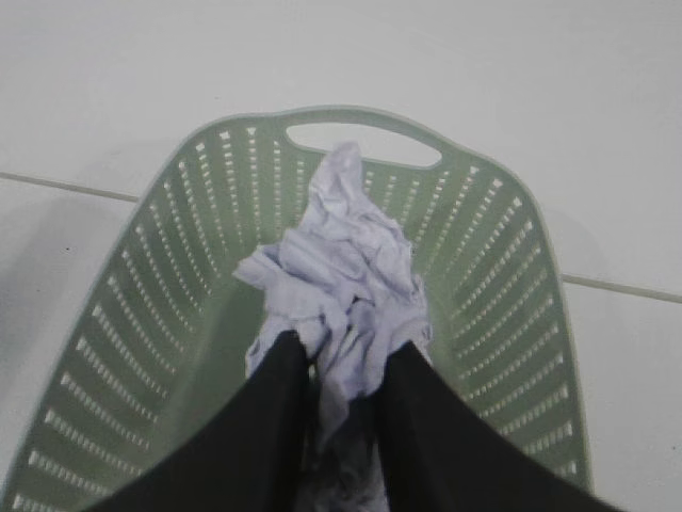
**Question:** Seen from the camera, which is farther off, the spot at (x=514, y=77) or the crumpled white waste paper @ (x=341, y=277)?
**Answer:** the spot at (x=514, y=77)

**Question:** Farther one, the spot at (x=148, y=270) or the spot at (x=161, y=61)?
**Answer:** the spot at (x=161, y=61)

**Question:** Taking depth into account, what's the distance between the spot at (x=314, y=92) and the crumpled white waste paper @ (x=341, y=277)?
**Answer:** 28.2 cm

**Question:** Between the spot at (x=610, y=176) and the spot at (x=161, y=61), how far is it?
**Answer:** 32.0 cm

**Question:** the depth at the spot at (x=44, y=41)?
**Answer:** 37.7 cm

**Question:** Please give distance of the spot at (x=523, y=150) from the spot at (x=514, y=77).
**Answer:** 7.9 cm

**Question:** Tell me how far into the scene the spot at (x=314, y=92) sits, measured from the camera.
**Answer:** 37.3 cm

